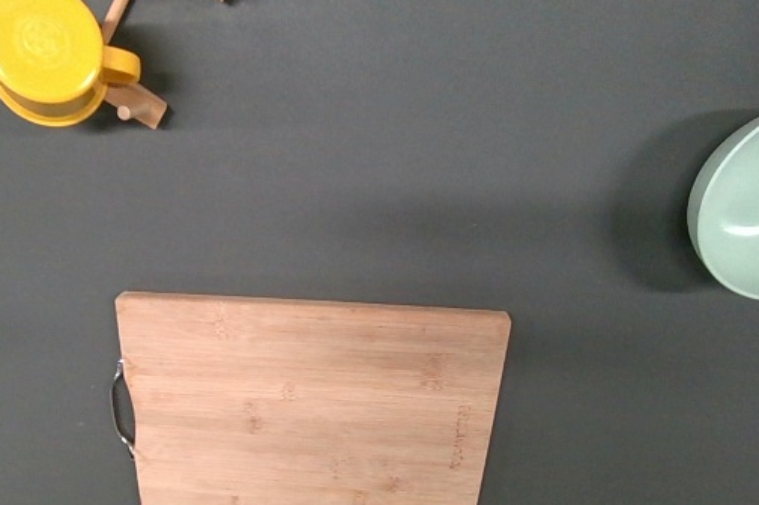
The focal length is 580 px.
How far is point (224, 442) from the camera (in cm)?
54.4
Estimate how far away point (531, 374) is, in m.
0.50
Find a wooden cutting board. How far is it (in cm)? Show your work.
Pixel: (314, 415)
Endpoints: (134, 405), (490, 426)
Size in the image = sqrt((490 - 134)^2 + (426 - 405)^2) = 357 px
Actual size: about 32.0 cm
Distance = focal length * actual size / size in the image = 580 * 32.0 / 357 = 52.0 cm
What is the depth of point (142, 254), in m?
0.49
